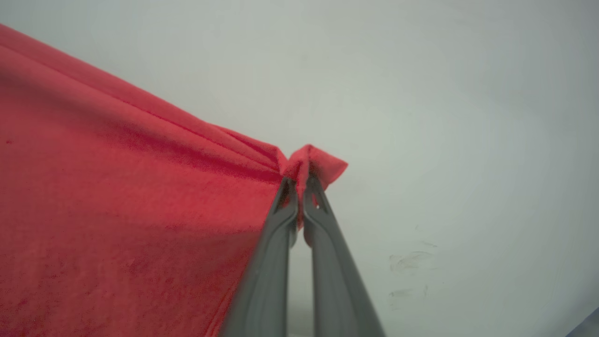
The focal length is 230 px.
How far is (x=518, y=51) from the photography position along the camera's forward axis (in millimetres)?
343

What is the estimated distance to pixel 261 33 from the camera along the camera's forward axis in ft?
1.11

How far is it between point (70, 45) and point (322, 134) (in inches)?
16.92

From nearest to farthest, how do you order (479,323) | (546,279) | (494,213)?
(494,213) < (546,279) < (479,323)

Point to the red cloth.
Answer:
(116,210)

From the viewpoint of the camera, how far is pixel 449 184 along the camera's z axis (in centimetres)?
40.5

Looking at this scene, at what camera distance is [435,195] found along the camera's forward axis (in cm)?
41.3

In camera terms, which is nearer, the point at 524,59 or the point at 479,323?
the point at 524,59

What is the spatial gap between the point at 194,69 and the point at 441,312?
721 mm

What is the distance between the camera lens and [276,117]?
37.4 centimetres

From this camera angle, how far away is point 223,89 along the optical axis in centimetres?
36.3

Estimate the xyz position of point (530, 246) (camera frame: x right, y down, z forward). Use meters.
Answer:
(0.478, 0.168, 0.444)

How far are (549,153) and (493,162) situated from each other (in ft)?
0.33

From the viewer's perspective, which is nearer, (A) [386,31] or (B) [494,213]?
(A) [386,31]

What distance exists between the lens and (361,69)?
350mm

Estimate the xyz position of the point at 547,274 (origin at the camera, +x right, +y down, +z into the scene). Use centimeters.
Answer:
(55.2, 24.4, 46.9)

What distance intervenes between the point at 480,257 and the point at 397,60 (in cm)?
43.3

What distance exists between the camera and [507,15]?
32.7 cm
